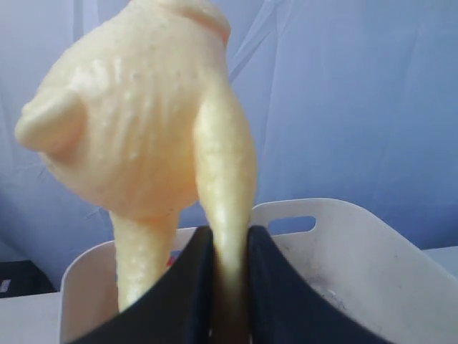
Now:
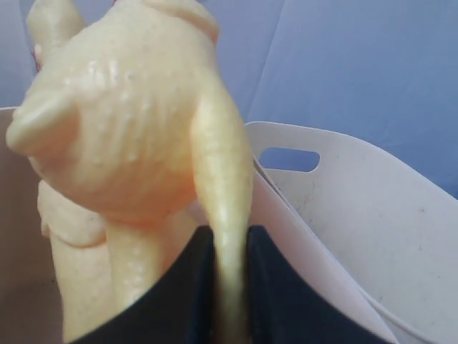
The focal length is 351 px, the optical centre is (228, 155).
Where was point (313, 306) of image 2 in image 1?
on the gripper
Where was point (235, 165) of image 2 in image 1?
moved
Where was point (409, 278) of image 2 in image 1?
[397, 310]
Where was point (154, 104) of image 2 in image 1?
moved
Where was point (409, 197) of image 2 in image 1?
[387, 245]
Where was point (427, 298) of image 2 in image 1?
[410, 325]
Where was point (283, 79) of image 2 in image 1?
[283, 149]
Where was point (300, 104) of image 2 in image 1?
[302, 164]
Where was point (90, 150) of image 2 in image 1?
moved
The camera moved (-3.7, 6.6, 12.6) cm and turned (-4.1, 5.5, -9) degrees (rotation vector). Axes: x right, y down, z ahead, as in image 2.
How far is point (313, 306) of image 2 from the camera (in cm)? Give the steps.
Match in image 1: it moves with the camera, so can't triangulate
Depth ≈ 7.2 cm
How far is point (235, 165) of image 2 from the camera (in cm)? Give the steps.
Match in image 1: it moved, so can't triangulate
Depth ≈ 11.5 cm
